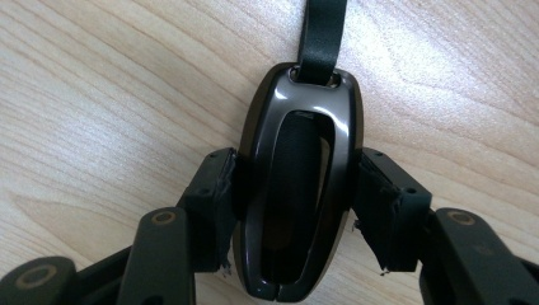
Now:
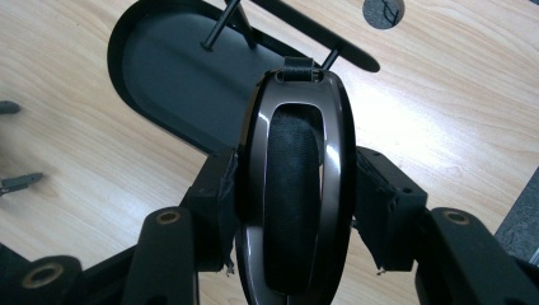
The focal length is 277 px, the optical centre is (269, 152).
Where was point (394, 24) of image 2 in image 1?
out of view
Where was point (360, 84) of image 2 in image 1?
out of view
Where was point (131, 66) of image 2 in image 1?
out of view
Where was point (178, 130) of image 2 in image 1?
out of view
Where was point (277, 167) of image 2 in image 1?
moved
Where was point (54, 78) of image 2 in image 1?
out of view
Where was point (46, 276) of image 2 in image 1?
on the gripper
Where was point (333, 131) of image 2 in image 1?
moved
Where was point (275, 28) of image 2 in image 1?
out of view
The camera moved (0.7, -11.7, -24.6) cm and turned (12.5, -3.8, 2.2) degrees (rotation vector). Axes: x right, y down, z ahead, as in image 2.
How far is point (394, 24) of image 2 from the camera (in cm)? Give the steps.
In image 1: out of view, so can't triangulate
Depth by eye ≈ 33.6 cm
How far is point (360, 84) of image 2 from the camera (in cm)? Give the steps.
In image 1: out of view, so can't triangulate
Depth by eye ≈ 33.6 cm
